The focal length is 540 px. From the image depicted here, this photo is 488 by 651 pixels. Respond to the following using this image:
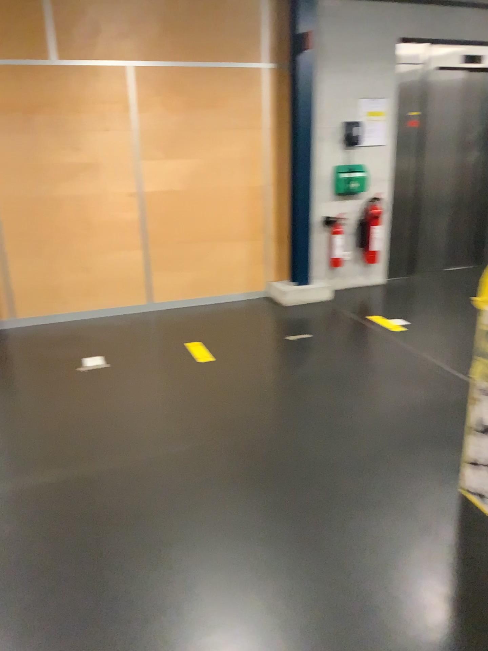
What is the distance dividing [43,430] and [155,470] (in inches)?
30.3

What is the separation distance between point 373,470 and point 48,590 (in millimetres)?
1427

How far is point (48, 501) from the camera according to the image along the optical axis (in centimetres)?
232

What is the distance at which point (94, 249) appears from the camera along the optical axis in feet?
15.2

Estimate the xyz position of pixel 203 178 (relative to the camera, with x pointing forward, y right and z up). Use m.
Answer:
(4.77, -0.35, 1.24)

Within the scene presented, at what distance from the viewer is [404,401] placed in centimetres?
310

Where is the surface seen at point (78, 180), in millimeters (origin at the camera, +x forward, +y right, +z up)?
(4449, -1351, 1133)

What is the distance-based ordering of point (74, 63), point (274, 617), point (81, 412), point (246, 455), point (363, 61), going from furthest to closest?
point (363, 61) → point (74, 63) → point (81, 412) → point (246, 455) → point (274, 617)

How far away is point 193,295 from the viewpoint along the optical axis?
4988 millimetres

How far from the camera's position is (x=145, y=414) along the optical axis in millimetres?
3059

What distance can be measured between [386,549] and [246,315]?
2.90 metres

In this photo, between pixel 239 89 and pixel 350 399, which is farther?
pixel 239 89

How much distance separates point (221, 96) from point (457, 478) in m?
3.65

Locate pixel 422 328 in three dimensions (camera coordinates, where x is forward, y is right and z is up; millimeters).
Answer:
(4238, 1403, -76)

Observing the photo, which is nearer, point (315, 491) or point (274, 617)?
point (274, 617)

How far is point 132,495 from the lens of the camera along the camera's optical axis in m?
2.34

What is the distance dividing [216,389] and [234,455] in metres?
0.76

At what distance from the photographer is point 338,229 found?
4.94 metres

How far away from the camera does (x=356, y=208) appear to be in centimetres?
490

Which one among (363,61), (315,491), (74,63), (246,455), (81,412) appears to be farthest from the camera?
(363,61)

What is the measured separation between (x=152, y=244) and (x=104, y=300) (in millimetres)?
657

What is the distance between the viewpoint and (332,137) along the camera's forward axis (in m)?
4.66

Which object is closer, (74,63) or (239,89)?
(74,63)
